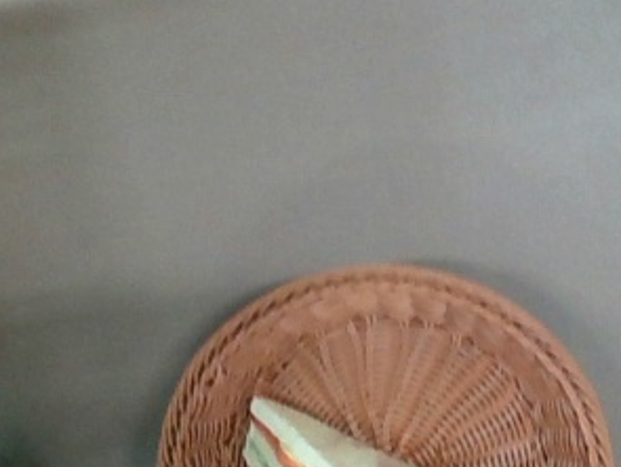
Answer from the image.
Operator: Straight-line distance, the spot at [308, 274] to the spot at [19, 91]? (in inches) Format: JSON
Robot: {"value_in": 9.1}
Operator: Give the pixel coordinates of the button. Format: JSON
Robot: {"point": null}
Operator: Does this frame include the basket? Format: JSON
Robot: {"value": true}
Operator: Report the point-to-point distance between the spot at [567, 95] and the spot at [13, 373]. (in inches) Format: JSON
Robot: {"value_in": 16.9}
